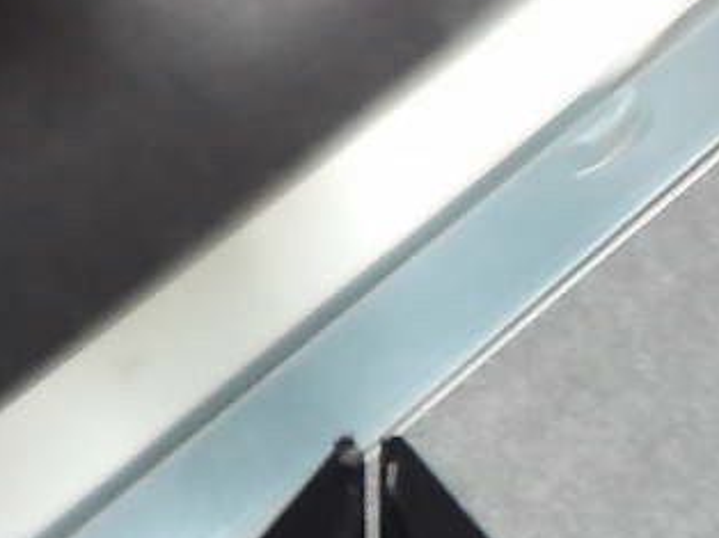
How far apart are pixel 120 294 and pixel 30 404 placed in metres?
0.027

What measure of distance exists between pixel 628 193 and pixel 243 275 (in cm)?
9.1

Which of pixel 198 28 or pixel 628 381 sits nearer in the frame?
pixel 198 28

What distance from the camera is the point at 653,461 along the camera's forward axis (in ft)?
0.798

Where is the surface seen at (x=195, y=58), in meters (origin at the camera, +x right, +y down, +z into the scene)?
(-0.034, -0.044, 0.216)

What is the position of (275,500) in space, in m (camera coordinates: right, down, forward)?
(-0.017, 0.047, 0.216)

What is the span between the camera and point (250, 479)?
8.38 inches

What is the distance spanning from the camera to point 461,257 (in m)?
0.228

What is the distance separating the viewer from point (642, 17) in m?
0.244

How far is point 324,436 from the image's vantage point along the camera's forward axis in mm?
218

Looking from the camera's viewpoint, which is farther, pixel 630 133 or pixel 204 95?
pixel 630 133

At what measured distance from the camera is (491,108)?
9.18 inches

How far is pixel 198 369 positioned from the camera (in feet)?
0.700

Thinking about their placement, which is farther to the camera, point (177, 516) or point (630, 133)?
point (630, 133)

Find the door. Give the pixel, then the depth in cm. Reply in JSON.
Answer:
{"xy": [541, 186], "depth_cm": 23.4}

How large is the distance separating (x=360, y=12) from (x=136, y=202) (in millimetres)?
64

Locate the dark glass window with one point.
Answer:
(81,35)

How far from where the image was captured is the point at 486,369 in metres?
0.233

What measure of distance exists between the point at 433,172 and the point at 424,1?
0.039 meters
